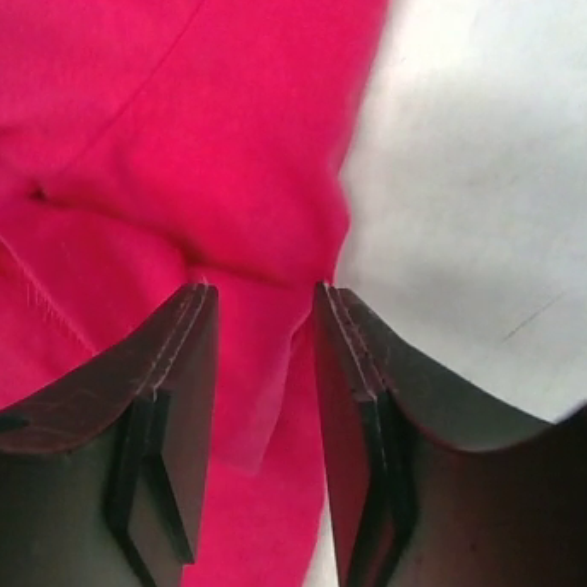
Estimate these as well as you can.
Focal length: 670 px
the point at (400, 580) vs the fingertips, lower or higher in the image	lower
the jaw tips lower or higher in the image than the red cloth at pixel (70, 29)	lower
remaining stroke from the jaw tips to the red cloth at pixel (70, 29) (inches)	3.4
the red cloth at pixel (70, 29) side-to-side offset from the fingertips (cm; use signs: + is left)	5.5
